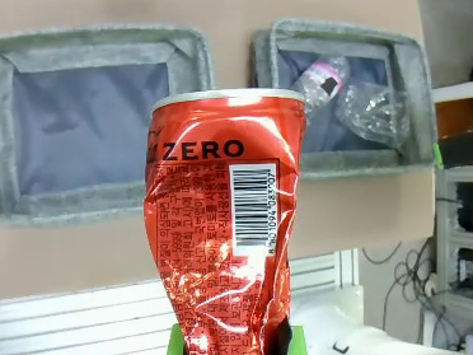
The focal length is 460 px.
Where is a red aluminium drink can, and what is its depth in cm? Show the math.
Position in the image: (225, 145)
Endpoints: (164, 282), (288, 288)
Apparent size = sqrt((288 - 164)^2 + (288 - 282)^2) = 124 px
Actual size ≈ 3.7 cm
Distance = focal length * actual size / apparent size = 460 * 3.7 / 124 = 13.7 cm
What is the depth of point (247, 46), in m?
0.634
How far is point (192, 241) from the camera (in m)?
0.130
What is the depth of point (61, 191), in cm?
57.1
